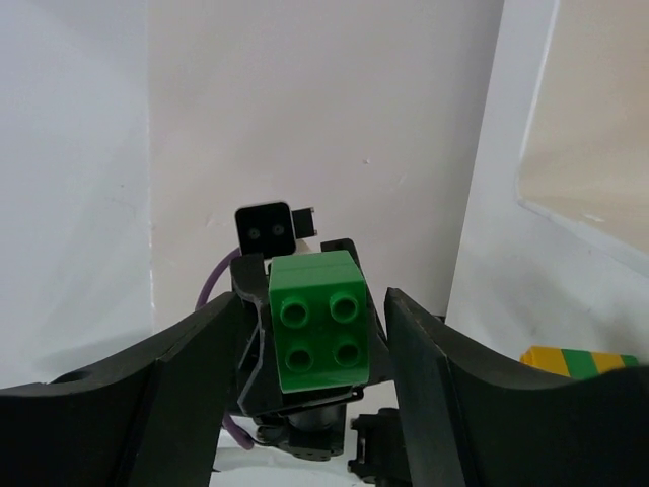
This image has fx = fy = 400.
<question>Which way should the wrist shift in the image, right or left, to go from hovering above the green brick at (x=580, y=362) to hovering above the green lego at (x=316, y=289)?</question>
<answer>Left.</answer>
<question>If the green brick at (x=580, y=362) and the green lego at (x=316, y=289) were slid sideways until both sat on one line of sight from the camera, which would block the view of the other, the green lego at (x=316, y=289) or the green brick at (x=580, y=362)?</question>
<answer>The green lego.</answer>
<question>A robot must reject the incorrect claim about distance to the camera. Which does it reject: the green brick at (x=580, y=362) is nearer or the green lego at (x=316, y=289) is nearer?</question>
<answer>The green brick is nearer.</answer>
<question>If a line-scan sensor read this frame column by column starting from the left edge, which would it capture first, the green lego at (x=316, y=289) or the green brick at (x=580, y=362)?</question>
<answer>The green lego.</answer>
